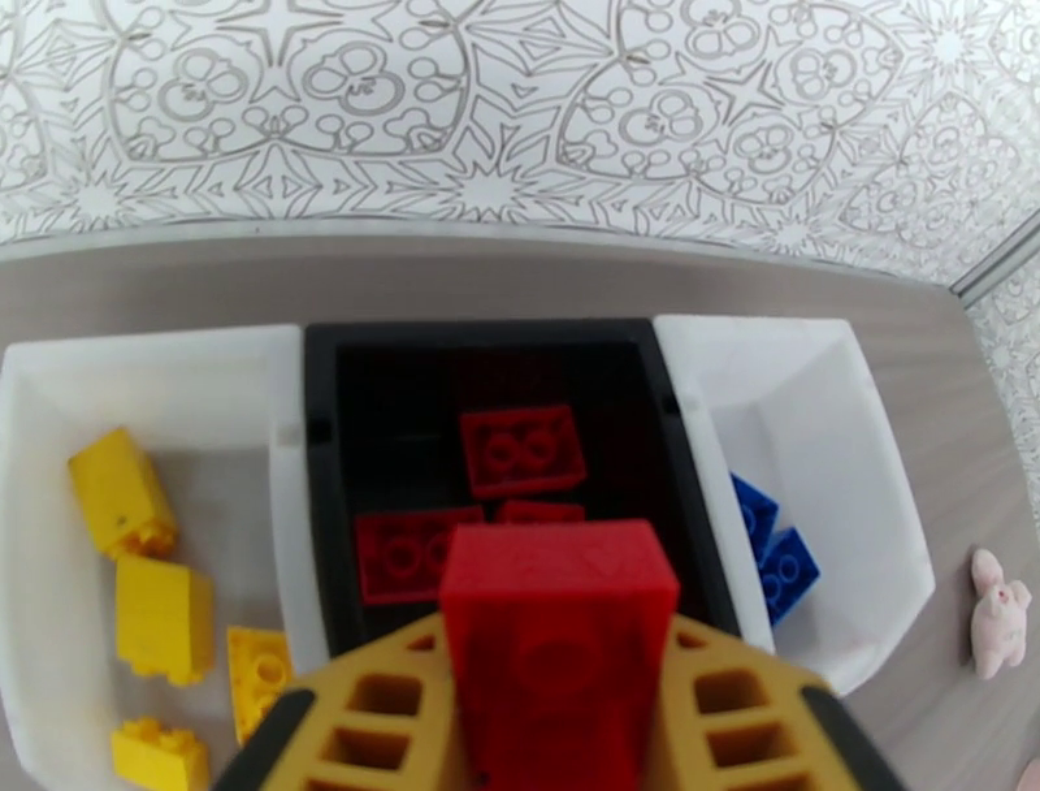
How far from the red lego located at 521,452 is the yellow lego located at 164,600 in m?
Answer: 0.151 m
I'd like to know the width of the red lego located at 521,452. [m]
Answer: 0.046 m
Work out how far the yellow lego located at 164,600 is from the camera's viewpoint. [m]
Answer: 0.135 m
